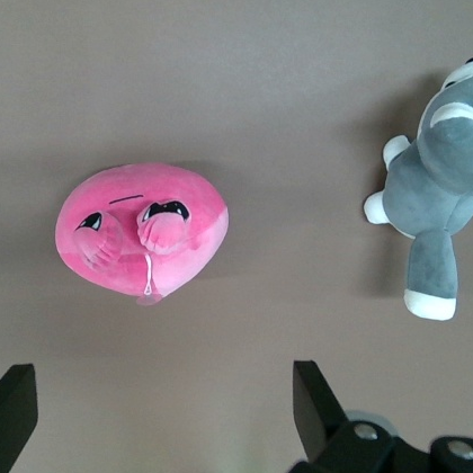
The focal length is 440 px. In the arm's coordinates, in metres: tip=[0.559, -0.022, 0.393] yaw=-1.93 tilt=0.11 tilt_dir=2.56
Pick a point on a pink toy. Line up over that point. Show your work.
Pink toy: pixel (140, 226)
Where the gripper would land: (184, 224)
Error right in the image ≈ -0.039 m
Error up in the image ≈ -0.003 m
Image right, in the arm's axes = (cos(yaw), sin(yaw)) = (cos(-1.93), sin(-1.93)) = (-0.352, -0.936)
Image up, in the arm's axes = (-sin(yaw), cos(yaw)) = (0.936, -0.352)
Move = error right × image right + error up × image up = -0.039 × (-0.352, -0.936) + (-0.003) × (0.936, -0.352) = (0.011, 0.038) m
Goal = tip + move = (0.559, -0.022) + (0.011, 0.038) = (0.570, 0.016) m
Length of the move = √(0.011² + 0.038²) = 0.040 m
Lined up to begin with (within 0.02 m)? 0.040 ≥ 0.02, so no
